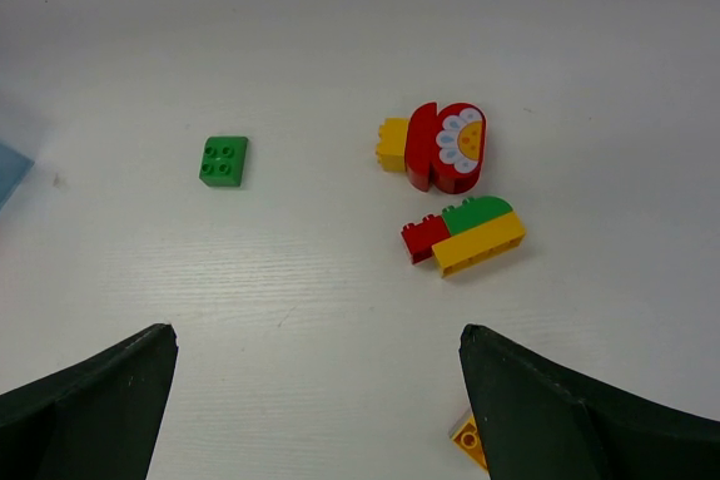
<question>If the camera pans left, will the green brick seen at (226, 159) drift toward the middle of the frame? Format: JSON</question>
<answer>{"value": "yes"}</answer>
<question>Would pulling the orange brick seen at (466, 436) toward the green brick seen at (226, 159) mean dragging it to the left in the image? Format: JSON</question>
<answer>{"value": "yes"}</answer>
